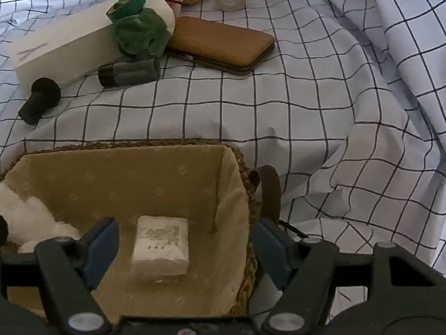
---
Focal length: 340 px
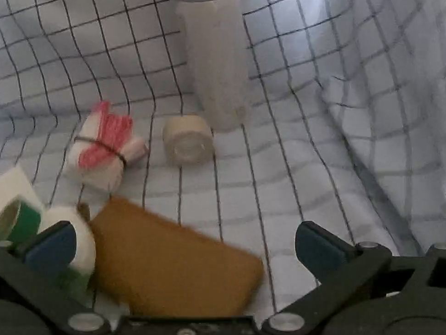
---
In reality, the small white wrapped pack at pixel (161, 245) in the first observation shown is 5 cm wide.
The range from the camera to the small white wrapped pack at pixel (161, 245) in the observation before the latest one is 29 cm.
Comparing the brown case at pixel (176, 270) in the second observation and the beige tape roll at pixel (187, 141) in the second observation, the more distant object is the beige tape roll.
